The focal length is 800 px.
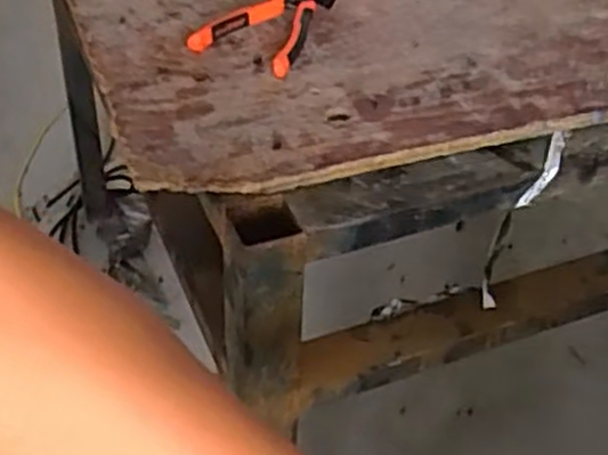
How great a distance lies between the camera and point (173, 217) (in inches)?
32.47

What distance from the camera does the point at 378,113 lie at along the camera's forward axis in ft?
2.14

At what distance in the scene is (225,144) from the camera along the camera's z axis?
608 millimetres

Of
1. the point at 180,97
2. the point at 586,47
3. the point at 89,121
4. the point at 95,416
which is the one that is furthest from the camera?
the point at 89,121

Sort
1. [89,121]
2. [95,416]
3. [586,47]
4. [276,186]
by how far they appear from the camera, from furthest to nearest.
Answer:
1. [89,121]
2. [586,47]
3. [276,186]
4. [95,416]

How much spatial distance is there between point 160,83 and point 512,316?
0.37m

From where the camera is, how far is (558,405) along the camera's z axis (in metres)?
1.35

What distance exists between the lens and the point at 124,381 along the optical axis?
30.8 centimetres

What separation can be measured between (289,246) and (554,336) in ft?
3.07

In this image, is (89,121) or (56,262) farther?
(89,121)

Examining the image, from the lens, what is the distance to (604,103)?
67.6cm

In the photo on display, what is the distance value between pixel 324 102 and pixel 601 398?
91.5cm

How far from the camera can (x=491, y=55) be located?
28.82 inches

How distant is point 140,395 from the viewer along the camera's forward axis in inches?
12.16

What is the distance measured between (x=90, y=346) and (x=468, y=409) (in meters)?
1.15

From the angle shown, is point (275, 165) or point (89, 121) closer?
point (275, 165)

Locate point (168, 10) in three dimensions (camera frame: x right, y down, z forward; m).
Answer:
(-0.139, -0.222, 0.791)

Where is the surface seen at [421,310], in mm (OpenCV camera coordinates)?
(104, 72, 742)

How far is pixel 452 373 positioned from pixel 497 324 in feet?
2.23

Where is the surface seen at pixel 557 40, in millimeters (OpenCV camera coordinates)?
(241, -179, 757)

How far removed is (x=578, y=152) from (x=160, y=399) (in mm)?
455

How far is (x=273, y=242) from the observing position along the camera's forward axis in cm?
55.9

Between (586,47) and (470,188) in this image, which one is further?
(586,47)
